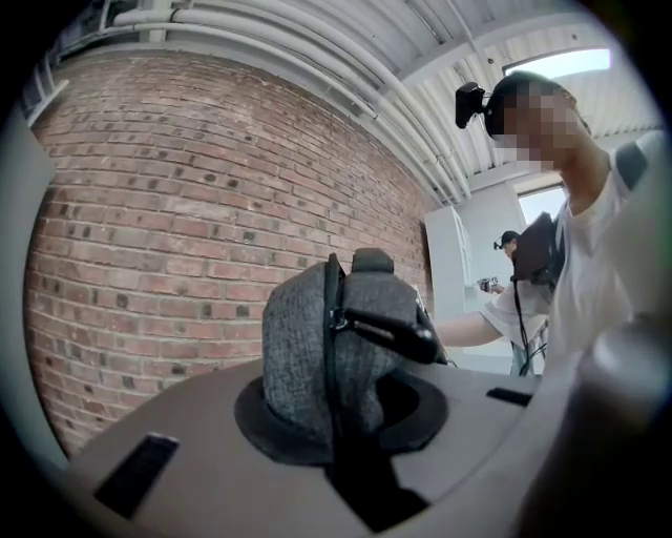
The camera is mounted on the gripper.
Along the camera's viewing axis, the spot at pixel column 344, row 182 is 79.0 cm out.
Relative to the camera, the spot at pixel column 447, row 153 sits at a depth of 116.1 cm.
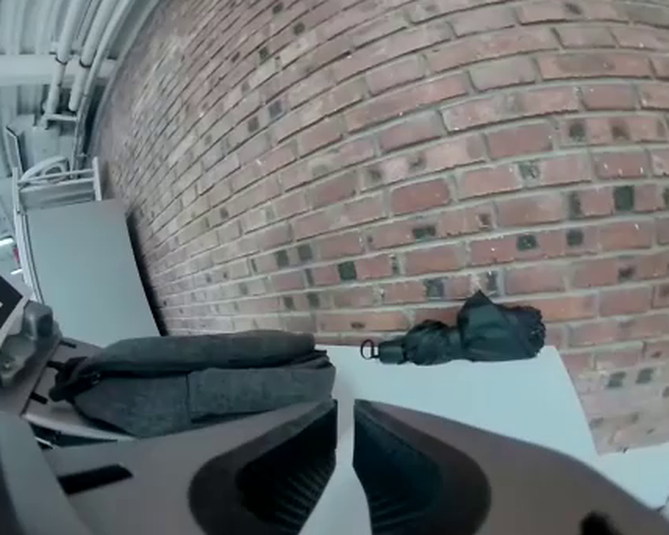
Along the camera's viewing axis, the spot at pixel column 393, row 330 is 48.7 cm out.
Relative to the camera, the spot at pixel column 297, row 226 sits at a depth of 54.7 cm.
